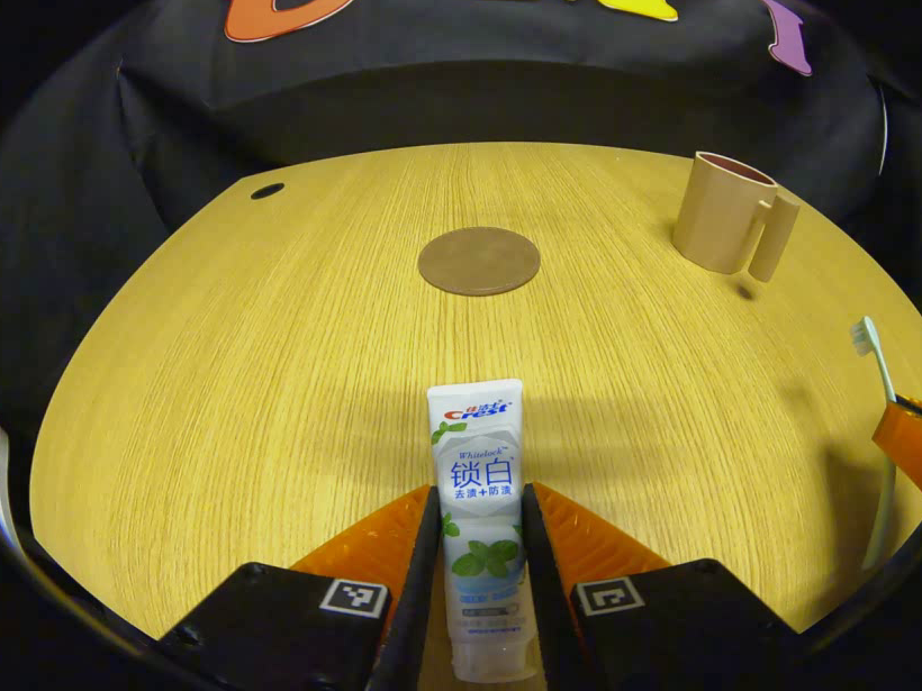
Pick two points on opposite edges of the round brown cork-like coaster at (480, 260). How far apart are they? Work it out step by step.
True size ~ 9.0 cm
Opposite edges: (418, 261), (539, 261)
Size in the image = 539 - 418 = 121 px
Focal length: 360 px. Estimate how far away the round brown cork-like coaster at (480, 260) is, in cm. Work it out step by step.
Distance from the camera = focal length * true size / size in the image = 360 * 9.0 / 121 = 26.8 cm
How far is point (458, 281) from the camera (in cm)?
24.3
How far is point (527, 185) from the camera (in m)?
0.367
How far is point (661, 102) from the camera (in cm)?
42.0
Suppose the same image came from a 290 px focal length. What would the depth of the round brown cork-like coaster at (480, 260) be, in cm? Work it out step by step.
Distance from the camera = focal length * true size / size in the image = 290 * 9.0 / 121 = 21.6 cm
